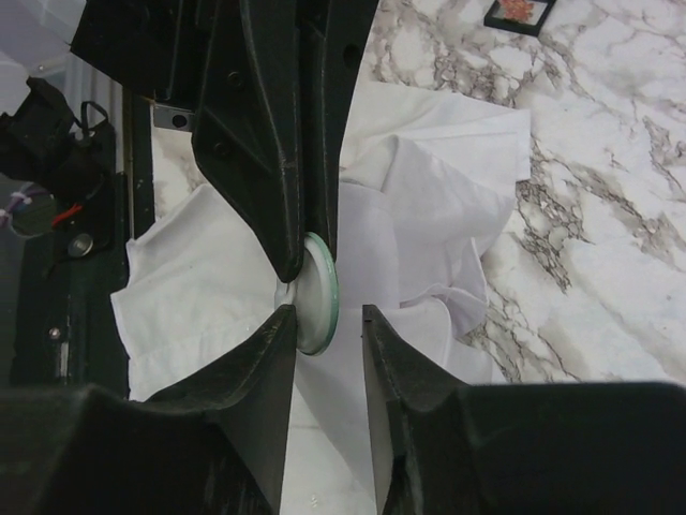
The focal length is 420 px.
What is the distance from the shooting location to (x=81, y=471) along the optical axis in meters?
0.034

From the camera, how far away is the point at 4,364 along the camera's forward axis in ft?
1.408

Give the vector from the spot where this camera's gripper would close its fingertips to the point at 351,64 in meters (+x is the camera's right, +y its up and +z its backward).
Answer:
(0.008, 0.092, -0.006)

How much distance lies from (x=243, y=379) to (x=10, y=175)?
0.479 metres

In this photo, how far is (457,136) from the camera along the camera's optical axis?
45.6 centimetres

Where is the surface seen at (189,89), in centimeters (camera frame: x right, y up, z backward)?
(-6.6, 7.1, -17.5)

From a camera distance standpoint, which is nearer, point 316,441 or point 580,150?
point 316,441

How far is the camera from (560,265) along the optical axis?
1.246 ft

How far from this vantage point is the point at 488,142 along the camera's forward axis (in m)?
0.443

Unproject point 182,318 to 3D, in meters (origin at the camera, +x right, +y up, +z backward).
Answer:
(-0.162, -0.058, -0.417)

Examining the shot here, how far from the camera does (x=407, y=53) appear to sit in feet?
1.735

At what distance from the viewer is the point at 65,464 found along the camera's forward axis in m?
0.032

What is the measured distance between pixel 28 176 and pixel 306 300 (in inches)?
17.42

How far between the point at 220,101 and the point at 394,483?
149 millimetres

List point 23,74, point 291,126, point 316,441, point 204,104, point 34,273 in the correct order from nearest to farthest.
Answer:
1. point 291,126
2. point 204,104
3. point 316,441
4. point 23,74
5. point 34,273

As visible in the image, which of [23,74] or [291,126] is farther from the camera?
[23,74]

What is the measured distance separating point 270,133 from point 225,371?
0.083 meters

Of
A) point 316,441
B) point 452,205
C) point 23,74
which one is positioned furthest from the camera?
point 23,74

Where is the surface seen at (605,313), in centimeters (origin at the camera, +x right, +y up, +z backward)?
(22.1, -4.6, -35.5)

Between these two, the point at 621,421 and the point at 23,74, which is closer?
the point at 621,421

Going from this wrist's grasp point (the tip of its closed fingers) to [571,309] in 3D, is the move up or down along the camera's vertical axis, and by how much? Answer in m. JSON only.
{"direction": "down", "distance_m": 0.023}

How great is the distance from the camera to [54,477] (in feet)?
0.101

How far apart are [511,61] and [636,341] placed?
34.0 cm

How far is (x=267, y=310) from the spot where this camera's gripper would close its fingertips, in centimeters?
26.7

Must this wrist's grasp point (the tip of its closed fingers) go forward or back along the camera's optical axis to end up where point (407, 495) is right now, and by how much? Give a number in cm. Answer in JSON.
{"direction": "back", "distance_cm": 9.0}

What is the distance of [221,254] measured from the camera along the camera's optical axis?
437mm

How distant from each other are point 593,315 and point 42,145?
1.773ft
